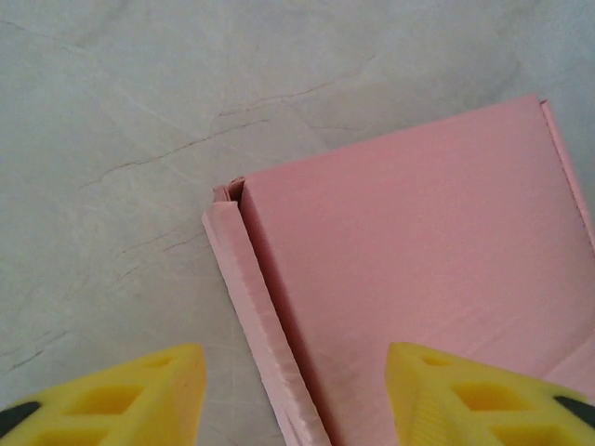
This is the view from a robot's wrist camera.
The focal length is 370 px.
The depth of the paper box located at (418, 269) is 0.12 metres.
Looking through the camera, the surface at (488, 20) is about 0.22 metres away.
When the surface at (46, 32) and the surface at (403, 378) are compared by camera distance, the farther is the surface at (46, 32).
The straight-line distance between the surface at (488, 20) and the paper box located at (418, 269) is 0.19 metres.
The surface at (175, 187) is farther from the camera than the surface at (319, 324) by 0.03 metres.
Looking through the camera, the surface at (343, 174) is about 0.11 metres away.
The distance from the camera to the surface at (155, 120) is 0.13 metres.
